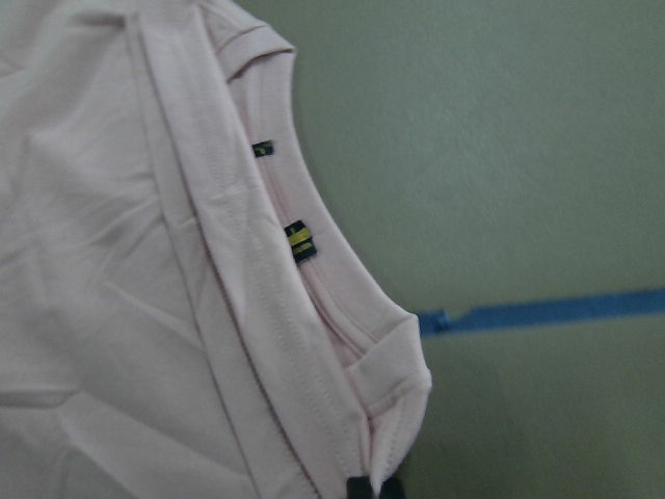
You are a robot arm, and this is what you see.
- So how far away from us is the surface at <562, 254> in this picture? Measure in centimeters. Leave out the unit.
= 21
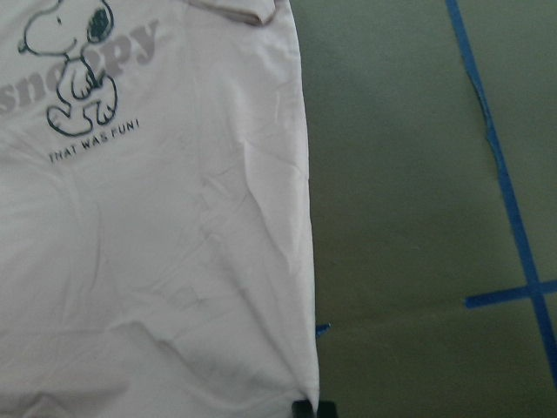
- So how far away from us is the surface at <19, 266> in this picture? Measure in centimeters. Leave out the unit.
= 36
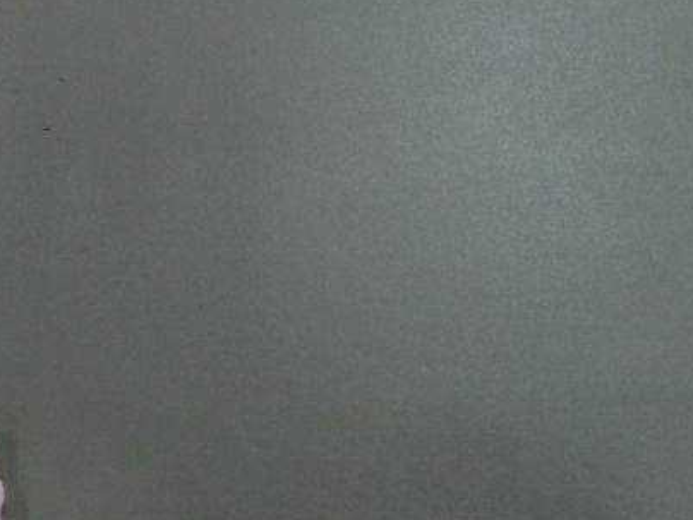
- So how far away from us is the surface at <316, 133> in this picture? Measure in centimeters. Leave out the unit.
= 29
